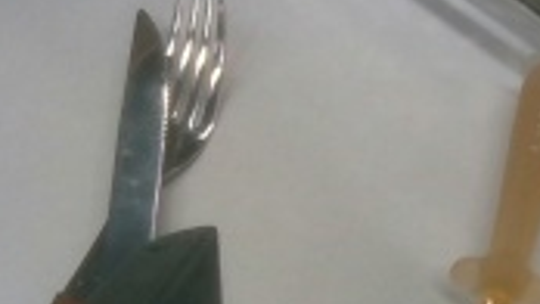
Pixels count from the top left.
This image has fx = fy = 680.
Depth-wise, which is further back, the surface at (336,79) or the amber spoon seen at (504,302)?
the surface at (336,79)
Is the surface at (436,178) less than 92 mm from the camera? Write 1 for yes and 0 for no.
0
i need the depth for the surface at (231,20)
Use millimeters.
approximately 251 mm
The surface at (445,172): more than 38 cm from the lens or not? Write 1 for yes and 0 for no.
0
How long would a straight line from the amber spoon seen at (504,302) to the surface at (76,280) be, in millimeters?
approximately 117 mm
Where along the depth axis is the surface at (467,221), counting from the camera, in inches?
approximately 7.5 in
